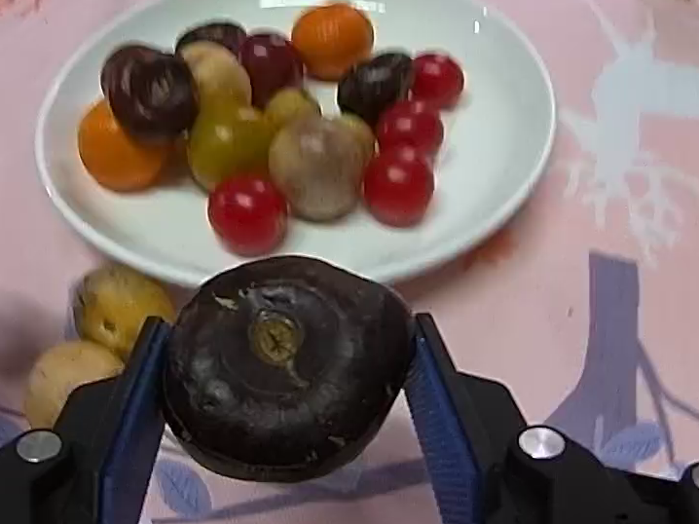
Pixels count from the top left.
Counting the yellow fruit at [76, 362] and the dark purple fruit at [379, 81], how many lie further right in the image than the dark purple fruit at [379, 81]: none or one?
none
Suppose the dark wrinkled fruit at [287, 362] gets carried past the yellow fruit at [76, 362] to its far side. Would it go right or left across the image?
left
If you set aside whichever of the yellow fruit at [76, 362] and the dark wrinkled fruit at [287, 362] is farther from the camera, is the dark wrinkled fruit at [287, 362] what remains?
yes
